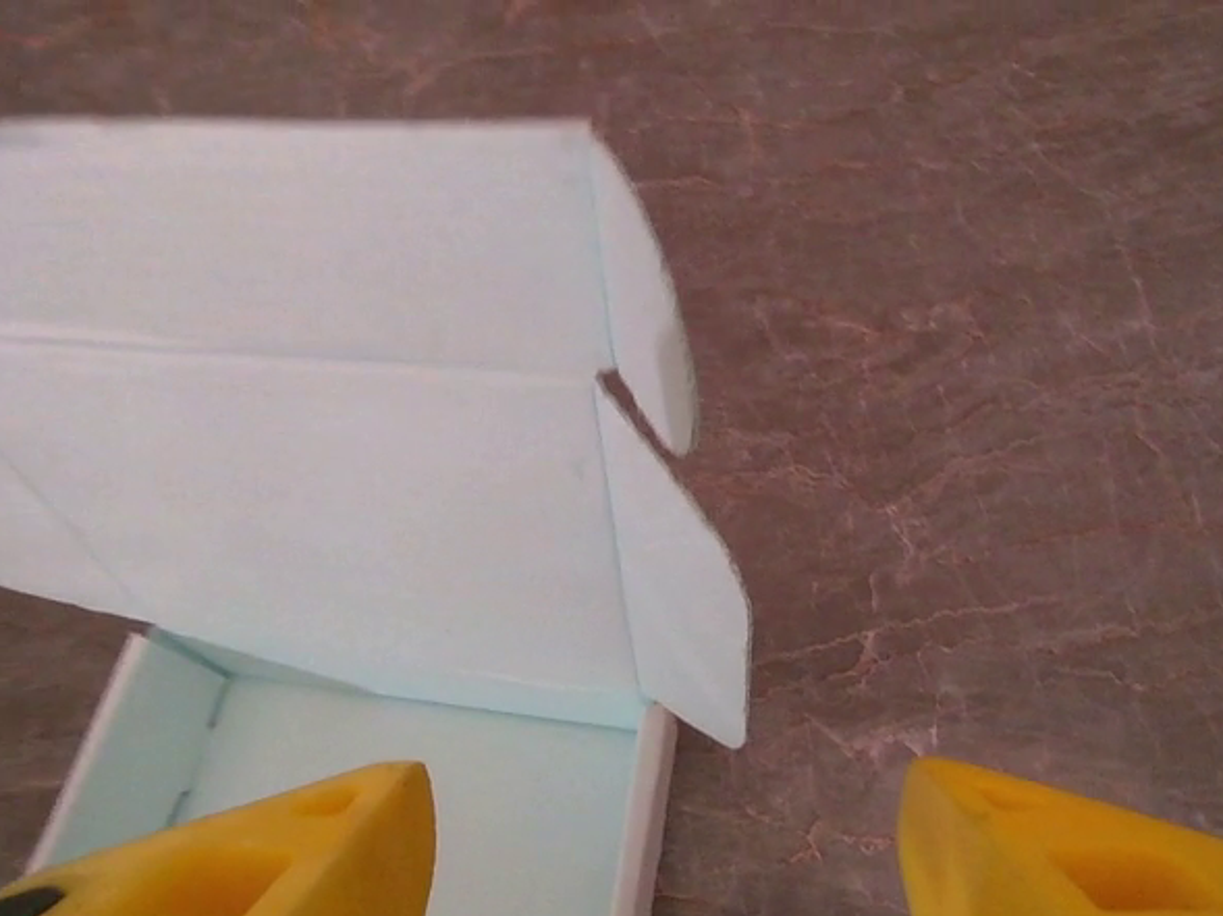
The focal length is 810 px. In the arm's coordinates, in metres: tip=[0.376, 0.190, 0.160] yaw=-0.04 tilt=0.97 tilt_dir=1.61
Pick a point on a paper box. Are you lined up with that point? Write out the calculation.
Paper box: at (310, 435)
Where the gripper would land, going straight down: (731, 880)
Error right in the image ≈ -0.065 m
Error up in the image ≈ 0.064 m
Image right, in the arm's axes = (cos(yaw), sin(yaw)) = (cos(-0.04), sin(-0.04)) = (0.999, -0.040)
Image up, in the arm's axes = (-sin(yaw), cos(yaw)) = (0.040, 0.999)
Move = error right * image right + error up * image up = -0.065 * (0.999, -0.040) + 0.064 * (0.040, 0.999) = (-0.062, 0.067) m
Target = tip + move = (0.376, 0.190) + (-0.062, 0.067) = (0.314, 0.257) m
Length of the move = sqrt((-0.062)^2 + 0.067^2) = 0.091 m
Lined up (within 0.02 m)? 0.091 >= 0.02, so no
